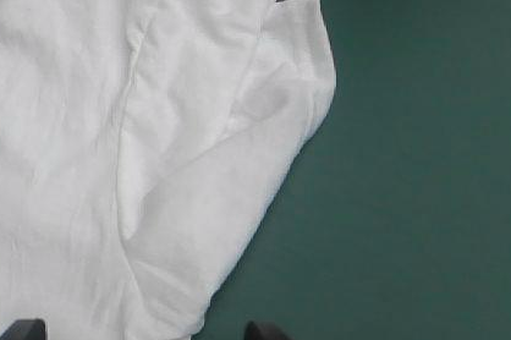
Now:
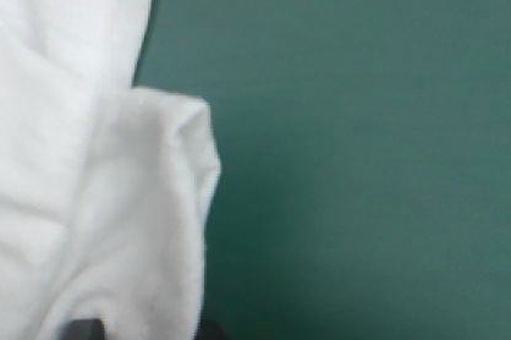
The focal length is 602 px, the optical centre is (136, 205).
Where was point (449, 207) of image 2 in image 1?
[396, 51]
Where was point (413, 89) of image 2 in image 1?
[380, 13]
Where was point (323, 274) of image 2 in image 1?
[350, 73]
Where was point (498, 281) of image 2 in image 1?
[415, 76]
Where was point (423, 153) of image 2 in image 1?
[385, 34]
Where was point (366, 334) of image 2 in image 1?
[367, 94]
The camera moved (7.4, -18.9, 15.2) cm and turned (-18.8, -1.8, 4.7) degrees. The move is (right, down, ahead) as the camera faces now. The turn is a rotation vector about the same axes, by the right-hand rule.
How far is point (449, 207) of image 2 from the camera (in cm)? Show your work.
Match in image 1: (396, 51)
Lens distortion: small
Corrected for the turn = (396, 51) rotated by (18.8, 1.8, -4.7) degrees = (439, -220)
Shift in y = -220 - 207 = -427 px
Pixels from centre = -220 - 205 = -425 px
Depth = (focal length * move down - pixels from centre * move ahead) / shift = (602 * (-18.9) - (-425) * 15.2) / (-427) = (-11377.8 - (-6460)) / (-427) = -4917.8 / (-427) = 11.5 cm
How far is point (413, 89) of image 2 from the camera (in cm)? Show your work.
Match in image 1: (380, 13)
Lens distortion: small
Corrected for the turn = (380, 13) rotated by (18.8, 1.8, -4.7) degrees = (423, -272)
Shift in y = -272 - 89 = -361 px
Pixels from centre = -272 - 205 = -477 px
Depth = (focal length * move down - pixels from centre * move ahead) / shift = (602 * (-18.9) - (-477) * 15.2) / (-361) = (-11377.8 - (-7250.4)) / (-361) = -4127.4 / (-361) = 11.4 cm
